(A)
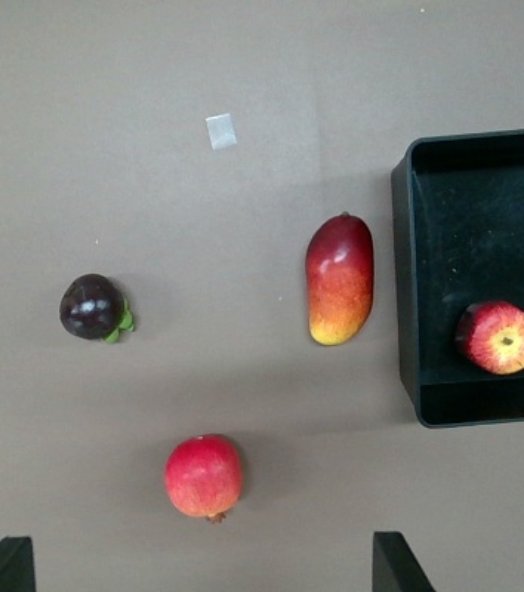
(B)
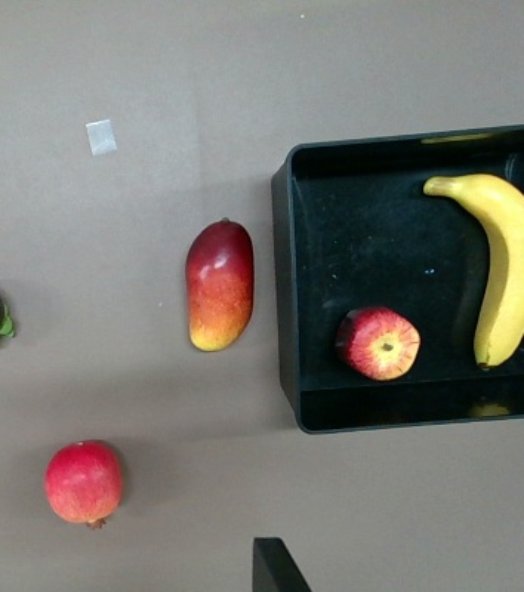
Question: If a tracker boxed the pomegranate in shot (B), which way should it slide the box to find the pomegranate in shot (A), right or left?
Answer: right

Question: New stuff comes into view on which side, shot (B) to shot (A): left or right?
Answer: left

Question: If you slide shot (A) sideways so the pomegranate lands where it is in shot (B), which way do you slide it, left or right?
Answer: left

